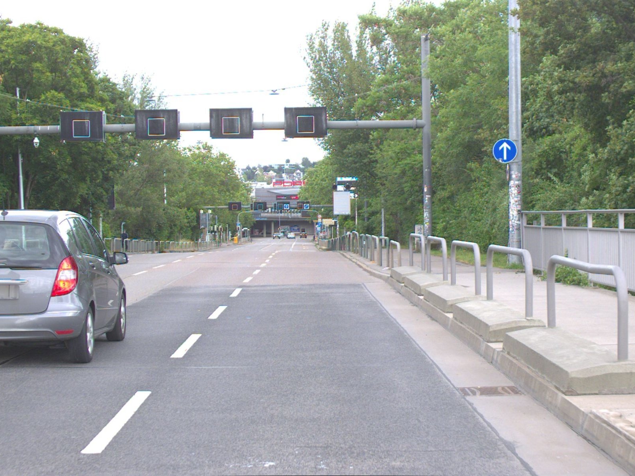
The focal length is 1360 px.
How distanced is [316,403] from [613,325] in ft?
20.2

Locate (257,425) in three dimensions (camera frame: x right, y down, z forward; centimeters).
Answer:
(-43, 135, 982)

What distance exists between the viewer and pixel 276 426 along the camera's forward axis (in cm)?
965

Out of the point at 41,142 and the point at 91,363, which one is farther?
the point at 41,142

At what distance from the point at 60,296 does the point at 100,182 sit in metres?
65.6

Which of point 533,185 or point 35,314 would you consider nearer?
point 35,314

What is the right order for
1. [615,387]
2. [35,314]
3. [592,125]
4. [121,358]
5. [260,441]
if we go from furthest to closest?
[592,125], [121,358], [35,314], [615,387], [260,441]

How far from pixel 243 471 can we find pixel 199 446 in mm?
854

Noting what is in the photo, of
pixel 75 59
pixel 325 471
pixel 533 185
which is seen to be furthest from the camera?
pixel 75 59

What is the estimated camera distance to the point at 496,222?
44628mm

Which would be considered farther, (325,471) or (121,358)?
(121,358)

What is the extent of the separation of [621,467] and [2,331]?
648cm

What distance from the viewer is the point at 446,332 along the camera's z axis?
17.3m

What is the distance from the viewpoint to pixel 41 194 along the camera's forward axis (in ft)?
240

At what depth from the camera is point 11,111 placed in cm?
7146

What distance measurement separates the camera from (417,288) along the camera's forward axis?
24.7 meters

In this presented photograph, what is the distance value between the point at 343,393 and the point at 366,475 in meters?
3.64

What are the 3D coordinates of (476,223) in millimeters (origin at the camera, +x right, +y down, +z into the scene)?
(6376, -587, 54616)

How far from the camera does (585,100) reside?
90.9ft

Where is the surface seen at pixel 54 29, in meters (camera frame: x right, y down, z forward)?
(-14.25, -11.20, 73.62)

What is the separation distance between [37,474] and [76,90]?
65.6 m

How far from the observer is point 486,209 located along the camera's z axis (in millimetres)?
48127

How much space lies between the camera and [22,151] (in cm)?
7199
